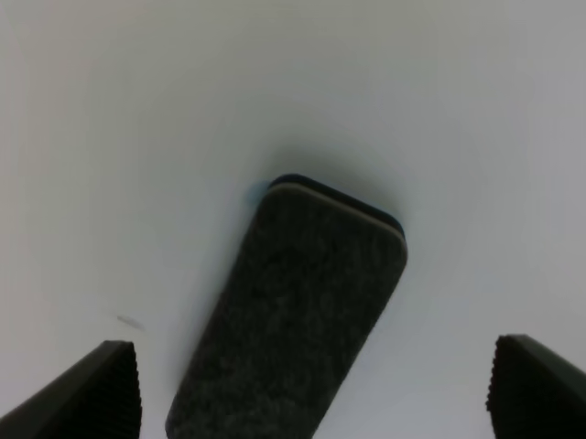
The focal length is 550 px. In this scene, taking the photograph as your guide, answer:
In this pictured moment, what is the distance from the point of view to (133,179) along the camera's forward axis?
19.9cm

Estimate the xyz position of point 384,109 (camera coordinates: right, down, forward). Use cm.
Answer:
(3.0, -3.9, 19.1)

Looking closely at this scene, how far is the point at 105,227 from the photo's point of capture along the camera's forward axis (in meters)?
0.206

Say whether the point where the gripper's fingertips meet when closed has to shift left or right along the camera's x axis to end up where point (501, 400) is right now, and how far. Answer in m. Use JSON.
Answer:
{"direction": "right", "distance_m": 0.039}

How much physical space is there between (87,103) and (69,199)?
36 millimetres

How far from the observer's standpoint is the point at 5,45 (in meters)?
0.188

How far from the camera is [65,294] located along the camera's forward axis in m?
0.214

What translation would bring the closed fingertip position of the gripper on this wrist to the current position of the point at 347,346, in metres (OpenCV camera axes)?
(0.014, 0.013, 0.072)

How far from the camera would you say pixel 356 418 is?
22.6 centimetres

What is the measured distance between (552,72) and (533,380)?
123 mm

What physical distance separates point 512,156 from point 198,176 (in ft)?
0.364

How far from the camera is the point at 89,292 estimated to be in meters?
0.214

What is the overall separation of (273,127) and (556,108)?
0.316ft

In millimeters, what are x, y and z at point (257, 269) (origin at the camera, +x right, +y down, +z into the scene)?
(-14, 16, 192)

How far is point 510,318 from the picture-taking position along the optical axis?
208 millimetres

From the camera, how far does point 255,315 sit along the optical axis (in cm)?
19.6

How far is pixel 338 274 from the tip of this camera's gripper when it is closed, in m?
0.067

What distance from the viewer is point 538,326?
20.8cm

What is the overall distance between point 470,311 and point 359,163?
70 millimetres

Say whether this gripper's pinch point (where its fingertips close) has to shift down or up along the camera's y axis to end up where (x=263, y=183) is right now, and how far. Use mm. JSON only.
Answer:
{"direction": "up", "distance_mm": 44}

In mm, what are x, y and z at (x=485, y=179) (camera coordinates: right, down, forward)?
(66, -15, 197)

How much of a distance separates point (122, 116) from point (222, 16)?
4.8 centimetres
